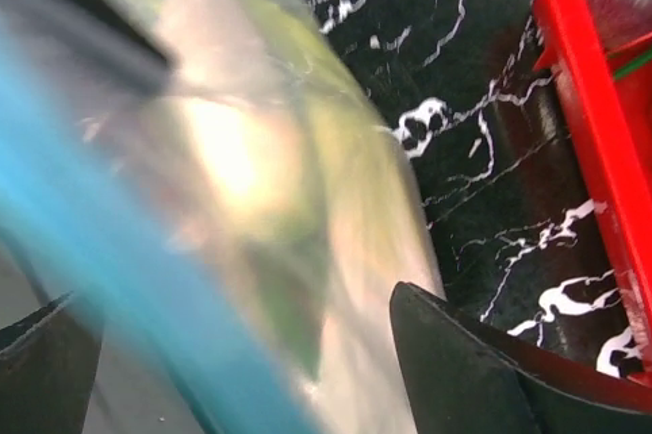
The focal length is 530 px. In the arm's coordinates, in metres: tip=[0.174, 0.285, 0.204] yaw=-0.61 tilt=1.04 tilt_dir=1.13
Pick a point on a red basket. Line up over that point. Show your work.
Red basket: at (618, 149)
Going straight down, the gripper lands at: (335, 298)
Gap right in the image: about 0.133 m
Gap up in the image: about 0.061 m
Image right, in the arm's axes = (cos(yaw), sin(yaw)) = (cos(-0.61), sin(-0.61)) = (0.820, -0.573)
Image up, in the arm's axes = (-sin(yaw), cos(yaw)) = (0.573, 0.820)
Move = gap right * image right + gap up * image up = 0.133 * (0.820, -0.573) + 0.061 * (0.573, 0.820) = (0.144, -0.026) m
Goal = tip + move = (0.174, 0.285) + (0.144, -0.026) = (0.318, 0.259) m
Distance to move = sqrt(0.144^2 + (-0.026)^2) = 0.146 m
Already lined up (within 0.02 m)? 0.146 >= 0.02, so no
